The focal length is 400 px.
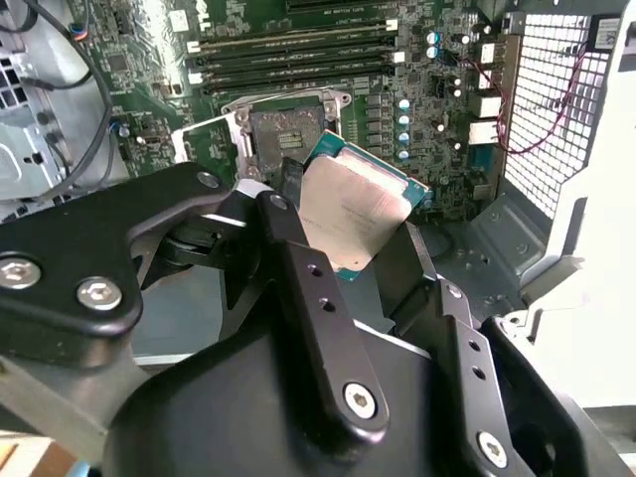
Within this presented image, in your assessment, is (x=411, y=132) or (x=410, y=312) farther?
(x=411, y=132)

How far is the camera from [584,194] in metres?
0.203

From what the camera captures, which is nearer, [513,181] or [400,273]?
[400,273]

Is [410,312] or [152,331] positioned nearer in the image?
[410,312]

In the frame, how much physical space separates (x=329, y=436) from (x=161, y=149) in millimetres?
319

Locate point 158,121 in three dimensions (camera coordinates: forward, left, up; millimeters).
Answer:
(318, 128, 93)

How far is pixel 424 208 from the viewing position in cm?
35.6

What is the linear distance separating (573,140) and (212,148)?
0.839 feet

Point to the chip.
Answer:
[347, 205]

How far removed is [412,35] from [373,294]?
0.193 m

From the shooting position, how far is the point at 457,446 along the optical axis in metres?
0.066

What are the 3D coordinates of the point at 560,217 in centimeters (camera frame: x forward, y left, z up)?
(21.2, -13.2, 1.0)

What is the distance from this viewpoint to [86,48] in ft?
0.950

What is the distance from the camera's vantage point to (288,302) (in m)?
0.078

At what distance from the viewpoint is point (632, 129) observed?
0.172 m

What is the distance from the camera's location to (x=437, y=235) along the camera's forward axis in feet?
1.139

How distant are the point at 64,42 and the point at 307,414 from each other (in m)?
0.353

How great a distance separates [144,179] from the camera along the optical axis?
0.298 feet
